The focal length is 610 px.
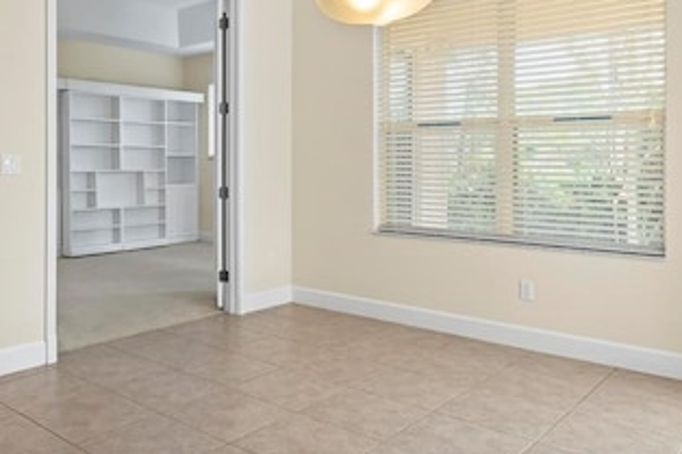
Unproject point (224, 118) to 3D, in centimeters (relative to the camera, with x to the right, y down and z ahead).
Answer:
(-94, -87, 474)

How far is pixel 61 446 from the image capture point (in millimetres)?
2535

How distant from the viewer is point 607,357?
4074mm

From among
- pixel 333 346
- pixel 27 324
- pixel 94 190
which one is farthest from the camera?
pixel 94 190

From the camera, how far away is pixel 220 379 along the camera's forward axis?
3448mm

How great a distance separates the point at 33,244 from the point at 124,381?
0.97 m

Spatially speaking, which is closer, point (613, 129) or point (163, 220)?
point (613, 129)

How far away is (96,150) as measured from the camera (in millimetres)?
7751

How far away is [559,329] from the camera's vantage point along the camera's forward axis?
4215 millimetres

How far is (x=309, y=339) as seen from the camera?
4.28m

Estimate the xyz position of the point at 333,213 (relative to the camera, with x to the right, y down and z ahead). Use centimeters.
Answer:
(-10, -12, 506)

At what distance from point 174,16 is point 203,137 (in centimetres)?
196

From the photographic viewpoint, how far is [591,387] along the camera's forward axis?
145 inches

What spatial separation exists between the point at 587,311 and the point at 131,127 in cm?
628

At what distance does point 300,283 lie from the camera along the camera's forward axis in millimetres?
5312

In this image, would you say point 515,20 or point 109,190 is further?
point 109,190

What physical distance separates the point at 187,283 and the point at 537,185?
3377 millimetres

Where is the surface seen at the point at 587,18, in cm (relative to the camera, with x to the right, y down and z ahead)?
(146, -129, 395)

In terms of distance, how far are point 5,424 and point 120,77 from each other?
6.49m

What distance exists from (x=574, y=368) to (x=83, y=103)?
6.36 metres

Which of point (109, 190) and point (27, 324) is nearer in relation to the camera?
point (27, 324)

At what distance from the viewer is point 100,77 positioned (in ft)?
25.9

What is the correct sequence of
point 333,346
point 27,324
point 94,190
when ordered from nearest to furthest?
point 27,324 → point 333,346 → point 94,190
